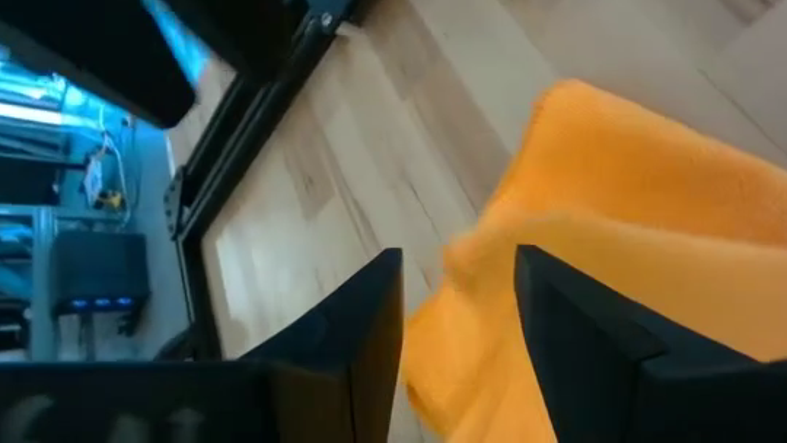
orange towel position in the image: <480, 257>
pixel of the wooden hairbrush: Not visible
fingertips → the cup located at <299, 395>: Not found
